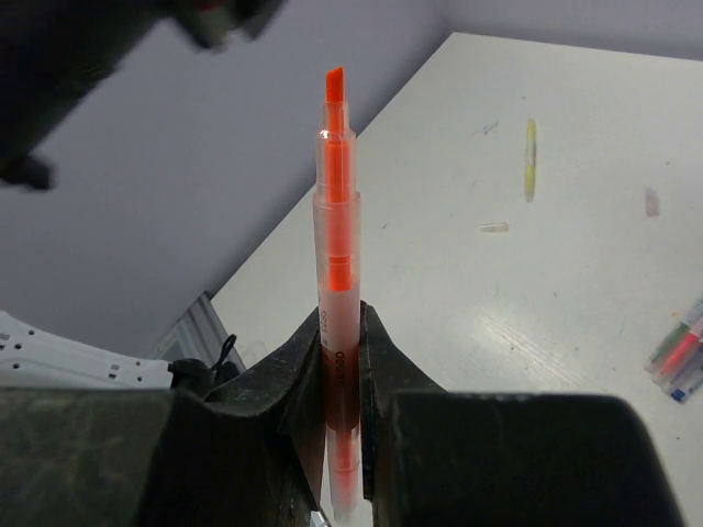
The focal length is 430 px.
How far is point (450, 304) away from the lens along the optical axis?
537mm

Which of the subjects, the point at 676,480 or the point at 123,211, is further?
the point at 123,211

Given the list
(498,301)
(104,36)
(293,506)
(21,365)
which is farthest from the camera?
(498,301)

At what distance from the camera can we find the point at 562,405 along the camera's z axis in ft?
0.112

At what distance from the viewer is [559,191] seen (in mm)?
530

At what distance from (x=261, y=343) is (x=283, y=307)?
0.065 m

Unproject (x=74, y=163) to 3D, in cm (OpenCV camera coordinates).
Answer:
(-41.6, -14.3, 62.1)

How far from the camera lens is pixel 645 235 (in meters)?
0.450

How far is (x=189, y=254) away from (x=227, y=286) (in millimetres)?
91

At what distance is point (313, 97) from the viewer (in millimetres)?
774

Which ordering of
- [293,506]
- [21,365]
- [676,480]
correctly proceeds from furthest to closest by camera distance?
[21,365] > [676,480] > [293,506]

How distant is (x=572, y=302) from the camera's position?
457 millimetres

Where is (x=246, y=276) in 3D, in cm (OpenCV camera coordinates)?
(-21.0, 2.7, 79.8)

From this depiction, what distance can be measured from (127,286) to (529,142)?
693mm

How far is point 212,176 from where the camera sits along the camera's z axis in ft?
2.436

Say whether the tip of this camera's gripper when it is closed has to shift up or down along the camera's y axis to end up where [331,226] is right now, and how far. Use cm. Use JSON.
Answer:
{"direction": "up", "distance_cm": 2.6}

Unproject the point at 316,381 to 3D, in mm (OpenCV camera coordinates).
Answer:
(-8, 23, 81)

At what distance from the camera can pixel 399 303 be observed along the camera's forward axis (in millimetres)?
579

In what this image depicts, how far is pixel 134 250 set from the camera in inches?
28.68

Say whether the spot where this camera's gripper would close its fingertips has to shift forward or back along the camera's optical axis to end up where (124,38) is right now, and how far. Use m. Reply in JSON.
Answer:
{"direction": "forward", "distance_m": 0.036}

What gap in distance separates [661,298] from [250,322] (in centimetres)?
57.3

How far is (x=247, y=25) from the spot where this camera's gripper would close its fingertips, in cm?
15.5

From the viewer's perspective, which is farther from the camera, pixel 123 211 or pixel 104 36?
pixel 123 211

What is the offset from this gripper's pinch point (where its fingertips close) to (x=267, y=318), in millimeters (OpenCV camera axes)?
(-146, 76, 559)

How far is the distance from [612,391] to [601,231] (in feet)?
0.583

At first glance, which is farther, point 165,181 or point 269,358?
point 165,181

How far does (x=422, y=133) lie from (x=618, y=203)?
0.344 metres
